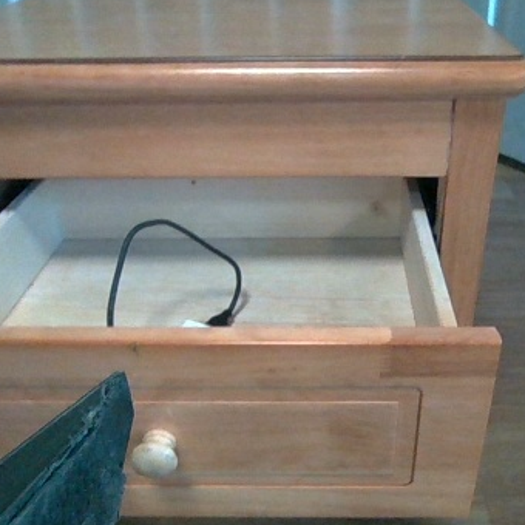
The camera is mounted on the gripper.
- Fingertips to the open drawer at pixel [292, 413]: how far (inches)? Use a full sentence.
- The Euclidean distance from the gripper fingertips to the open drawer at pixel [292, 413] is 9.6 in.
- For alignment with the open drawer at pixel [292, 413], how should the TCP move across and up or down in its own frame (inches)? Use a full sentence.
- The alignment correction needed for the open drawer at pixel [292, 413] in the gripper frame is 1.0 in to the left and 6.8 in down.
